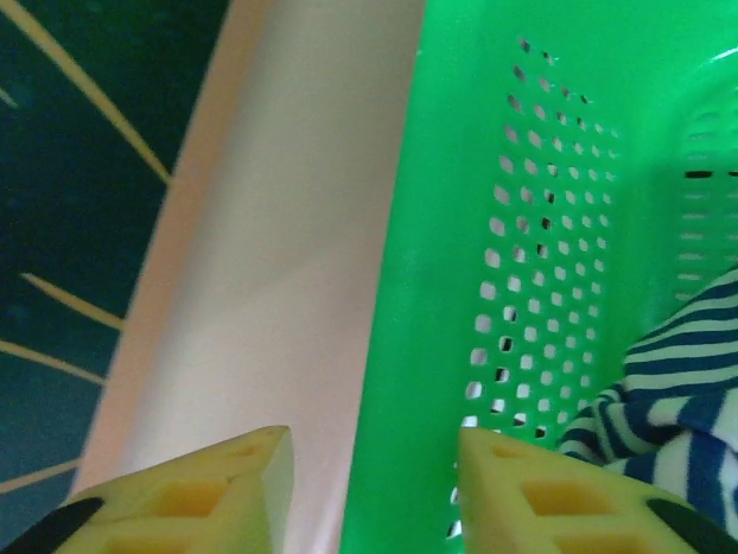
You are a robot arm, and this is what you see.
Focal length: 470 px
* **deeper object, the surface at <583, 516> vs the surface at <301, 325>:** The surface at <301, 325>.
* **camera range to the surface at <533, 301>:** 13.0 cm.
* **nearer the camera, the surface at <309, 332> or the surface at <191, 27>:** The surface at <191, 27>.
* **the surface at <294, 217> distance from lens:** 15.6 cm.
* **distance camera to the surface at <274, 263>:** 15.5 cm.
